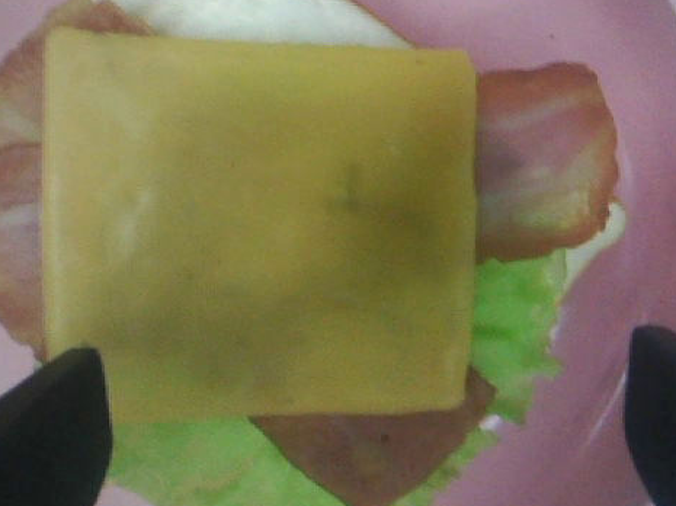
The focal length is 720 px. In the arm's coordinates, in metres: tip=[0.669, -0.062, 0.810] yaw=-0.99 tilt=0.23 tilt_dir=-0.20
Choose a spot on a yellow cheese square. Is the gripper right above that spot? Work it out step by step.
Yellow cheese square: at (258, 218)
Spot straight below the gripper: (332, 322)
Offset right in the image ≈ -0.015 m
Offset up in the image ≈ 0.022 m
Image right, in the arm's axes = (cos(yaw), sin(yaw)) = (cos(-0.99), sin(-0.99)) = (0.549, -0.836)
Image up, in the arm's axes = (-sin(yaw), cos(yaw)) = (0.836, 0.549)
Move = offset right × image right + offset up × image up = -0.015 × (0.549, -0.836) + 0.022 × (0.836, 0.549) = (0.010, 0.025) m
Goal = tip + move = (0.669, -0.062) + (0.010, 0.025) = (0.679, -0.037) m
Distance to move = √(0.010² + 0.025²) = 0.027 m
Lined up (within 0.02 m)? 0.027 ≥ 0.02, so no
